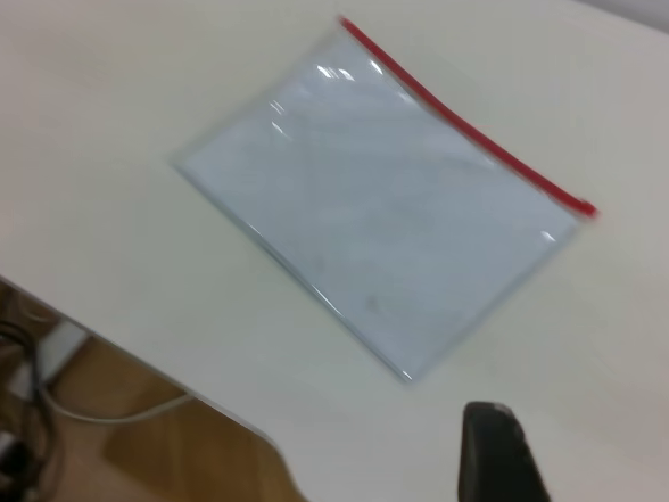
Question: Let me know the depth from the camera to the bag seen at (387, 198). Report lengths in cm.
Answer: 62.6

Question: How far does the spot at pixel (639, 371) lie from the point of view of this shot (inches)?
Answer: 21.4

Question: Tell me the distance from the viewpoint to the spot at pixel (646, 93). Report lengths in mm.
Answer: 688

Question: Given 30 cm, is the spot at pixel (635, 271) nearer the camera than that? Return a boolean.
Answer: false

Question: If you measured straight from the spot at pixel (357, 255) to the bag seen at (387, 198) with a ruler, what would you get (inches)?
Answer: 2.6

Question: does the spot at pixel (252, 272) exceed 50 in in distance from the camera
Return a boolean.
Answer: false

